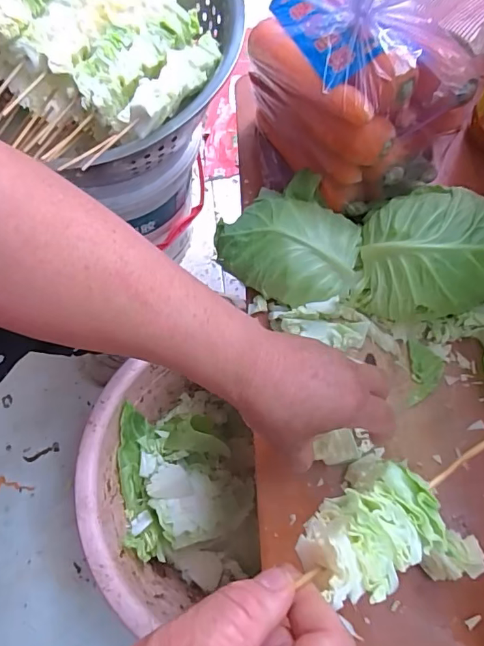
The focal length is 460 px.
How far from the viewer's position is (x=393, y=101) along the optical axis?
0.402 meters

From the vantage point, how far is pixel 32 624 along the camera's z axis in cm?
56.2

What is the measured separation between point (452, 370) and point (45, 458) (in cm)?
54.5

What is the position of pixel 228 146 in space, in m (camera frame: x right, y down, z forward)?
(-0.032, -0.331, 0.883)

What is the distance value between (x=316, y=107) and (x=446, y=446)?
0.313 metres

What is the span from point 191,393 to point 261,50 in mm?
426

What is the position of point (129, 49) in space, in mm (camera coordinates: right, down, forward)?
(-112, -264, 452)

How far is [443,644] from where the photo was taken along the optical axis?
13.77 inches

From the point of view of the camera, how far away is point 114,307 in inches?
9.51

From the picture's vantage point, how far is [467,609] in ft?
1.178

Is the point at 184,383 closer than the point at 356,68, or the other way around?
the point at 356,68

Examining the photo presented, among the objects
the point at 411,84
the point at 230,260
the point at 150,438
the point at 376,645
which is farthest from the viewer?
the point at 150,438

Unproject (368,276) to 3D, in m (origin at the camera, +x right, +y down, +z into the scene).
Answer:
(0.114, -0.043, 0.445)

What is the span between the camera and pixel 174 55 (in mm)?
450

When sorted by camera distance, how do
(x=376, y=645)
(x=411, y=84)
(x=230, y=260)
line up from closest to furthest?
1. (x=376, y=645)
2. (x=411, y=84)
3. (x=230, y=260)

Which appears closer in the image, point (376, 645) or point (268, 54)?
point (376, 645)

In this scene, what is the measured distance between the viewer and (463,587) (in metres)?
0.366

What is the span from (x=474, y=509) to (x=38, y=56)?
585 millimetres

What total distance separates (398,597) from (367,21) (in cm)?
46.1

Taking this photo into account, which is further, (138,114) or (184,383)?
(184,383)

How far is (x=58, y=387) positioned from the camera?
69.1cm

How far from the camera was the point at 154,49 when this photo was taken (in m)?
0.455

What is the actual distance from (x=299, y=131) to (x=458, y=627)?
1.503 ft
